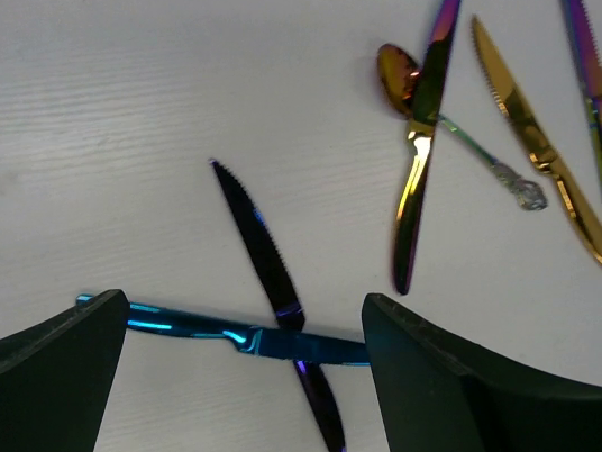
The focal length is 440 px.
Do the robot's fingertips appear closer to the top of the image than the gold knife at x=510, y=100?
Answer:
no
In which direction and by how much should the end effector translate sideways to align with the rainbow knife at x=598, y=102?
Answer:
right: 245 mm
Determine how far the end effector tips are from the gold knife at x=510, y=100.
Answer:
260 mm
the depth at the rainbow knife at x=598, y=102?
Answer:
309 mm
